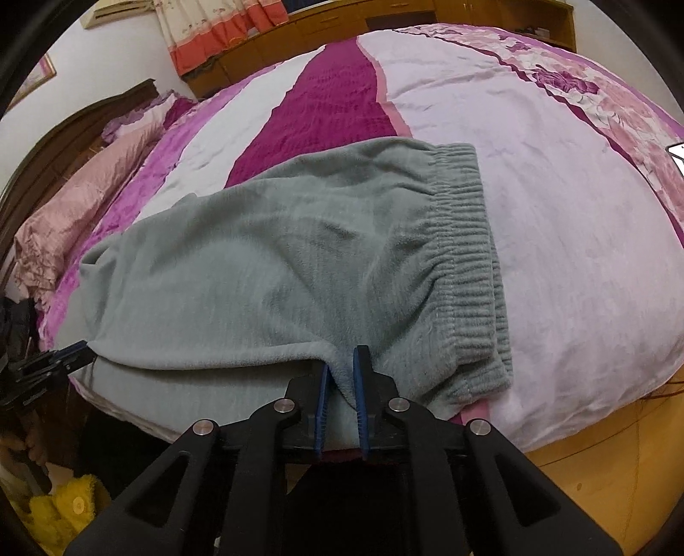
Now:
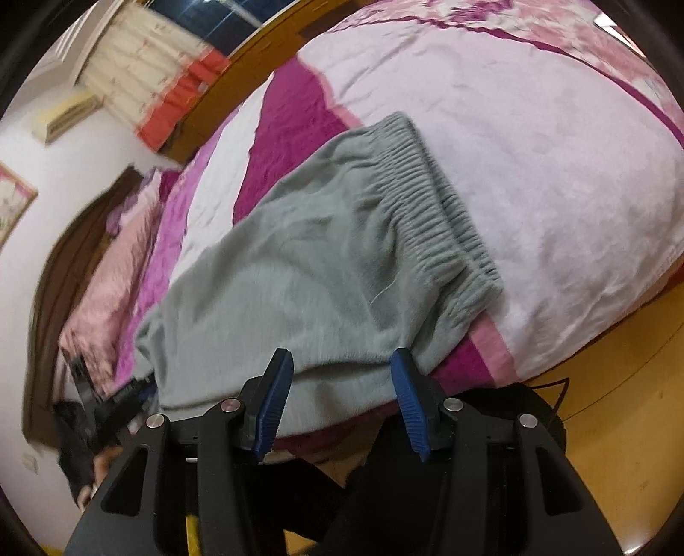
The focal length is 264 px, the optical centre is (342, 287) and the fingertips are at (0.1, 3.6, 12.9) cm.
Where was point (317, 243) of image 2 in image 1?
[328, 255]
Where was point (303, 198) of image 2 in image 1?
[322, 189]
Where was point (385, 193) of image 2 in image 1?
[434, 237]
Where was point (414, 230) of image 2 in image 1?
[454, 298]
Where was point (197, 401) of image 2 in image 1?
[128, 363]
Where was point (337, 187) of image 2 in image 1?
[370, 196]
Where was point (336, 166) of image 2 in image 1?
[375, 170]
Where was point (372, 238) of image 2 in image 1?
[403, 286]
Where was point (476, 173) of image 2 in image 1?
[524, 248]
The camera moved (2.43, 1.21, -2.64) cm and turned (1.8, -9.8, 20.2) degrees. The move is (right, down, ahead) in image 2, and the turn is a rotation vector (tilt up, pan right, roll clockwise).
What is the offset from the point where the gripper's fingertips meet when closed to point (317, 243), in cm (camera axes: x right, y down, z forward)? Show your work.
Match in image 1: (328, 255)
Lens distortion: small
Corrected for the turn = (328, 255) rotated by (-1.8, 9.8, -20.2) degrees = (364, 262)
Disparity in x = 364 − 317 = 47 px
Pixels from centre = 364 − 342 = 22 px
Depth = (focal length × move right − pixels from centre × move ahead) / disparity = (264 × 2.43 − 22 × (-2.64)) / 47 = (641.52 − (-58.08)) / 47 = 699.6 / 47 = 14.9 cm
Right of the camera = (x − centre x) × depth / focal length = (317 − 342) × 14.9 / 264 = -1.4 cm
Down from the camera = (y − centre y) × depth / focal length = (243 − 287) × 14.9 / 264 = -2.5 cm
From the fingertips = (right, down, depth) − fingertips = (-1.4, -2.5, 14.9) − (0.1, 3.6, 12.9) = (-1.5, -6.1, 2.0) cm
Between the fingers? no
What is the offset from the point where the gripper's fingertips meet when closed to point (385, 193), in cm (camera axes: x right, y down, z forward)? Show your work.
Match in image 1: (434, 237)
Lens distortion: small
Corrected for the turn = (434, 237) rotated by (-1.8, 9.8, -20.2) degrees = (463, 203)
Disparity in x = 463 − 385 = 78 px
Pixels from centre = 463 − 342 = 121 px
Depth = (focal length × move right − pixels from centre × move ahead) / disparity = (264 × 2.43 − 121 × (-2.64)) / 78 = (641.52 − (-319.44)) / 78 = 960.96 / 78 = 12.3 cm
Right of the camera ≈ 2.1 cm
Down from the camera ≈ -4.6 cm
From the fingertips = (right, down, depth) − fingertips = (2.1, -4.6, 12.3) − (0.1, 3.6, 12.9) = (2.0, -8.2, -0.6) cm
Between the fingers? no
